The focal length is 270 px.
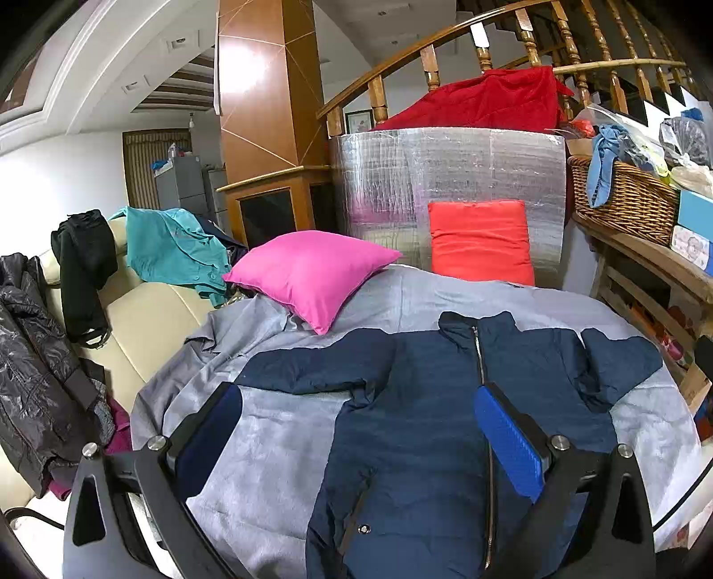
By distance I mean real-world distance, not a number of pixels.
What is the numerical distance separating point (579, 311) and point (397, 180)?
77.9cm

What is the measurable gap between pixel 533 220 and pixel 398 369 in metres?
0.842

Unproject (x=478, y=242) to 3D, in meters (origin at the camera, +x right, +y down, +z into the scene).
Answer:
(0.420, -0.219, 0.859)

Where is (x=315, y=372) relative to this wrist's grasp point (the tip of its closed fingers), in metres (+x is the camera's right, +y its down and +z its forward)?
(-0.068, 0.074, 0.309)

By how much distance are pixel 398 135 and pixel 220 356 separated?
36.58 inches

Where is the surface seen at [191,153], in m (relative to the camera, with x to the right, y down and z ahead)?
(-2.432, -2.252, 3.045)

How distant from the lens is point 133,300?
0.524 metres

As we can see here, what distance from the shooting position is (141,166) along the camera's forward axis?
2.595m

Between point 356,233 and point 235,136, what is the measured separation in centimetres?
65.0

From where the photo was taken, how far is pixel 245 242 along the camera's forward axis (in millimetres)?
1049

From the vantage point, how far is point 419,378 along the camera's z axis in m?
0.453

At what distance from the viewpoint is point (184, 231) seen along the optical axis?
0.737 metres

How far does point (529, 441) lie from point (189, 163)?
14.229 feet

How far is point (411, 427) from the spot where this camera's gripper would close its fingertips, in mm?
274

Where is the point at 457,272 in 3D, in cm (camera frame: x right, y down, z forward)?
(33.5, -11.2, 86.0)

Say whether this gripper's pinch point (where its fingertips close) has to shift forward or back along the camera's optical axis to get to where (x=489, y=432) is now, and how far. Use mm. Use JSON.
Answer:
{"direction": "back", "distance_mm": 39}

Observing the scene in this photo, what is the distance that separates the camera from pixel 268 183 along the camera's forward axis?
88.6 cm

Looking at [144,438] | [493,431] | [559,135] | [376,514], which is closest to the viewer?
[493,431]

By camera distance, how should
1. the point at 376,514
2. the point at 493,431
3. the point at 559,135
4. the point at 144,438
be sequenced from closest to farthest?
the point at 493,431 → the point at 376,514 → the point at 144,438 → the point at 559,135

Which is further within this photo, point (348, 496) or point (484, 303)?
point (484, 303)

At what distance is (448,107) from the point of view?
0.773 m

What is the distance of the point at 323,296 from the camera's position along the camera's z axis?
606 millimetres

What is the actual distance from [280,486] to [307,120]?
110.8 cm

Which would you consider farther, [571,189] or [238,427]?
[571,189]

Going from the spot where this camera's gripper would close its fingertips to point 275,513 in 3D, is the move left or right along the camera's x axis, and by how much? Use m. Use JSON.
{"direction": "left", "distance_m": 0.103}

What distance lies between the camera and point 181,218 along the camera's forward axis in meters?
0.755

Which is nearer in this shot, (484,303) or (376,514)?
(376,514)
